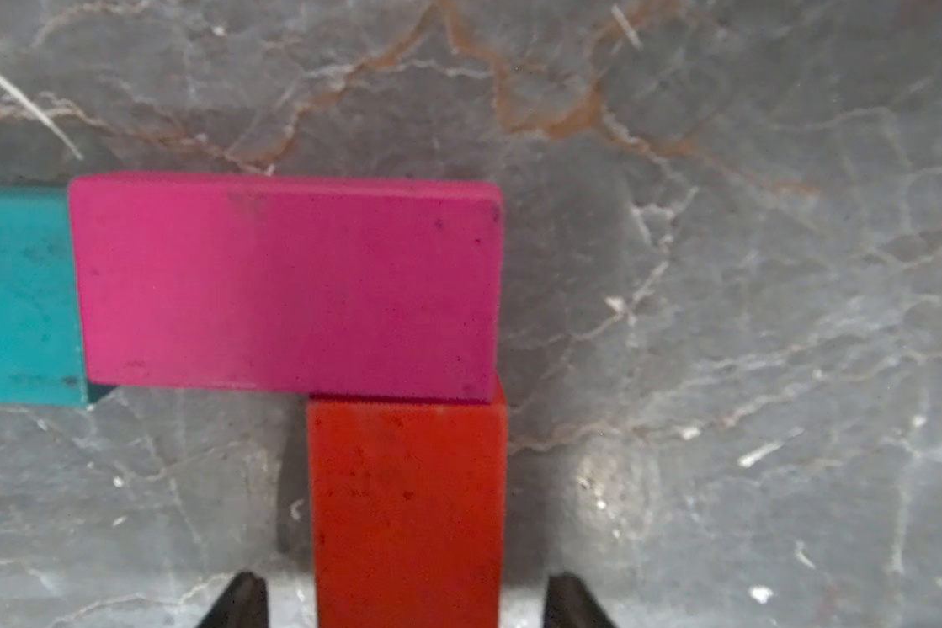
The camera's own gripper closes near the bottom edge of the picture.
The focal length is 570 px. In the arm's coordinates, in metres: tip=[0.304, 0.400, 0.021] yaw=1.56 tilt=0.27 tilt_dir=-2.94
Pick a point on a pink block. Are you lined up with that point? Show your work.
Pink block: pixel (249, 283)
Where the gripper would land: (422, 598)
Gap right in the picture ~ -0.024 m
Gap up in the picture ~ 0.052 m
Picture right, in the arm's axes = (cos(yaw), sin(yaw)) = (cos(1.56), sin(1.56)) = (0.011, 1.000)
Picture up, in the arm's axes = (-sin(yaw), cos(yaw)) = (-1.000, 0.011)
Move = gap right * picture right + gap up * picture up = -0.024 * (0.011, 1.000) + 0.052 * (-1.000, 0.011) = (-0.052, -0.023) m
Goal = tip + move = (0.304, 0.400) + (-0.052, -0.023) = (0.252, 0.377) m
Distance to move = sqrt((-0.052)**2 + (-0.023)**2) = 0.057 m
Lined up (within 0.02 m)? 0.057 >= 0.02, so no
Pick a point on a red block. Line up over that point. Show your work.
Red block: pixel (406, 465)
Where the gripper would land: (422, 598)
Gap right in the picture ~ -0.001 m
Gap up in the picture ~ 0.027 m
Picture right, in the arm's axes = (cos(yaw), sin(yaw)) = (cos(1.56), sin(1.56)) = (0.011, 1.000)
Picture up, in the arm's axes = (-sin(yaw), cos(yaw)) = (-1.000, 0.011)
Move = gap right * picture right + gap up * picture up = -0.001 * (0.011, 1.000) + 0.027 * (-1.000, 0.011) = (-0.027, -0.001) m
Goal = tip + move = (0.304, 0.400) + (-0.027, -0.001) = (0.277, 0.399) m
Distance to move = sqrt((-0.027)**2 + (-0.001)**2) = 0.027 m
Lined up to begin with (within 0.02 m)? 0.027 >= 0.02, so no
